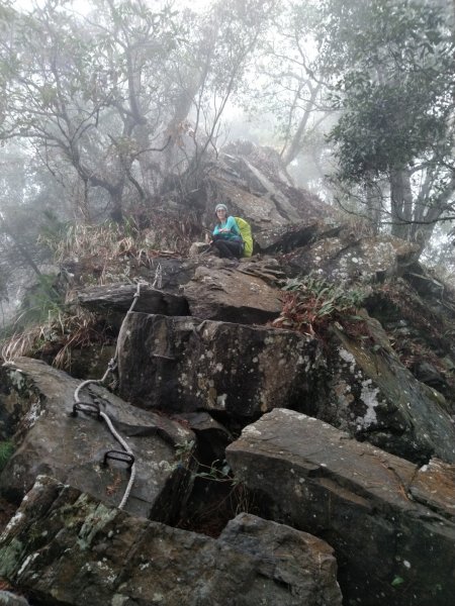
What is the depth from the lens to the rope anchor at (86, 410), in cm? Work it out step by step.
Edges: (70, 412), (100, 415)
Physical size across the line of sight ≈ 29.6 cm
Size in the image = √((100 − 70)² + (415 − 412)²) = 30 px
Focal length ≈ 400 px
Distance = focal length × physical size / size in the image = 400 × 29.6 / 30 = 394.7 cm
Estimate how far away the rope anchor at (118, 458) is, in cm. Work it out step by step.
Edges: (102, 458), (134, 462)
Physical size across the line of sight ≈ 27.6 cm
Size in the image = √((134 − 102)² + (462 − 458)²) = 32 px
Distance = focal length × physical size / size in the image = 400 × 27.6 / 32 = 345.0 cm
